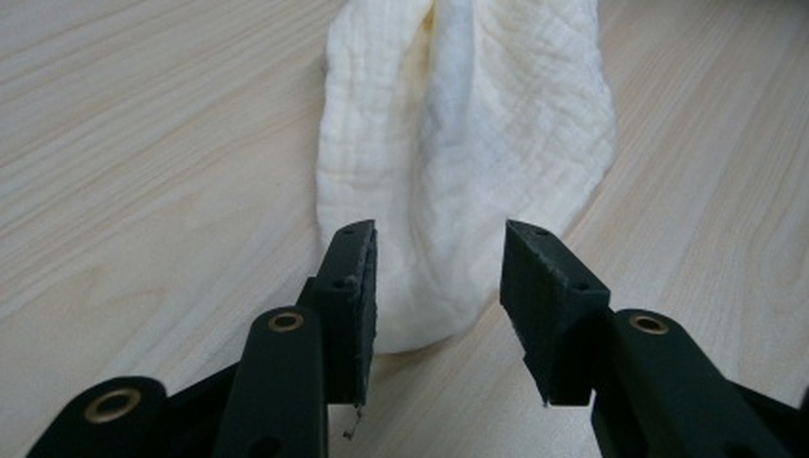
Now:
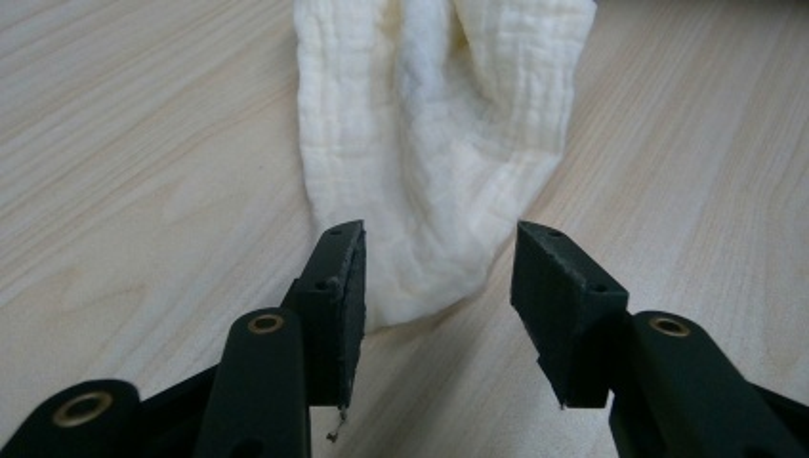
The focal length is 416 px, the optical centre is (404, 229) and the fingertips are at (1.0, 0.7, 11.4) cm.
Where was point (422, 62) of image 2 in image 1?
[446, 106]
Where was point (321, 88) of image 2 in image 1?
[344, 118]
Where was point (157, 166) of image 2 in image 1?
[181, 177]
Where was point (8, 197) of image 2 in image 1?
[41, 198]
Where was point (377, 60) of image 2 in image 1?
[398, 98]
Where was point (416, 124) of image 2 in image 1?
[431, 166]
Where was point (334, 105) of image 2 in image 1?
[354, 136]
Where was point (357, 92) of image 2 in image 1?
[377, 126]
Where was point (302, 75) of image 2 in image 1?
[327, 103]
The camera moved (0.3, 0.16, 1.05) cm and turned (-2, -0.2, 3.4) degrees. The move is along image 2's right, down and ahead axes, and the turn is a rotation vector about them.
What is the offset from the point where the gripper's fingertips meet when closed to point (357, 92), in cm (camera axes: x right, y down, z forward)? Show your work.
Match in image 1: (377, 126)
Lens distortion: small, but the parallax is too slight for a reliable depth
Depth ≈ 15.2 cm
Right of the camera = (x - centre x) × depth / focal length = (357 - 404) × 15.2 / 416 = -1.7 cm
Down from the camera = (y - centre y) × depth / focal length = (92 - 229) × 15.2 / 416 = -5.0 cm
From the fingertips = (right, down, depth) - fingertips = (-1.7, -5.0, 15.2) - (1.0, 0.7, 11.4) = (-2.7, -5.7, 3.8) cm
Is that point where the fingertips would close? no
